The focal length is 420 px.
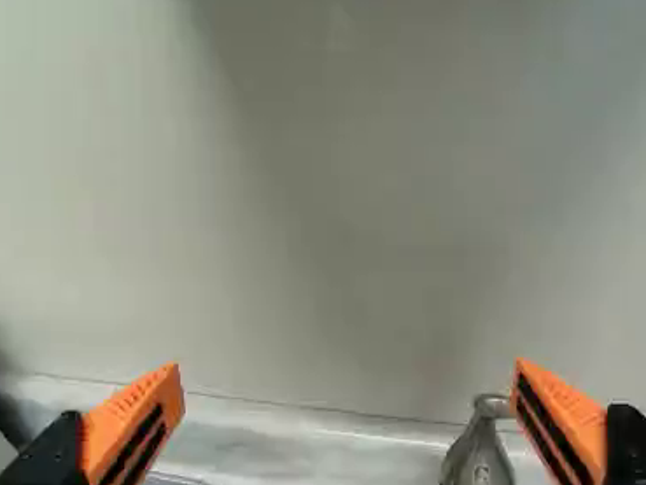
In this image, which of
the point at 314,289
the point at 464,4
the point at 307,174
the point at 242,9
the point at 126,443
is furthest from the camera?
the point at 314,289

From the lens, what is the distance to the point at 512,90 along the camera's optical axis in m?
0.24

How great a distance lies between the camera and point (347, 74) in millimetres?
261

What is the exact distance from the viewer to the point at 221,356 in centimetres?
41.2

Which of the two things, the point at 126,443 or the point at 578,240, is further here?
the point at 578,240

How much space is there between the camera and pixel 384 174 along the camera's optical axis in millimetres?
286

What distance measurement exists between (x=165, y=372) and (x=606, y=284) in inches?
11.47

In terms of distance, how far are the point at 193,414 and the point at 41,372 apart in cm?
20.4

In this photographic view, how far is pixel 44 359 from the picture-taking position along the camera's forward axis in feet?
1.58

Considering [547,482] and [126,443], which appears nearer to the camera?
[126,443]

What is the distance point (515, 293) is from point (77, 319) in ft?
1.36

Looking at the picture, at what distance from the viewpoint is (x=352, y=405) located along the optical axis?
1.336 feet

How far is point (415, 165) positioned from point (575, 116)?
3.75 inches

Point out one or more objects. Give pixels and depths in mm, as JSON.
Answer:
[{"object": "wall", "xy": [347, 156], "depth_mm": 286}]

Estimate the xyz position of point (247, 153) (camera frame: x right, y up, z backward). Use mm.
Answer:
(-52, 61, -300)

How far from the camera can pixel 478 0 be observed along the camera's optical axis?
22.9cm

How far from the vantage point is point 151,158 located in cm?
32.0

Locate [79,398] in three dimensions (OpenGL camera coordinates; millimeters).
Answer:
(-272, -176, -469)
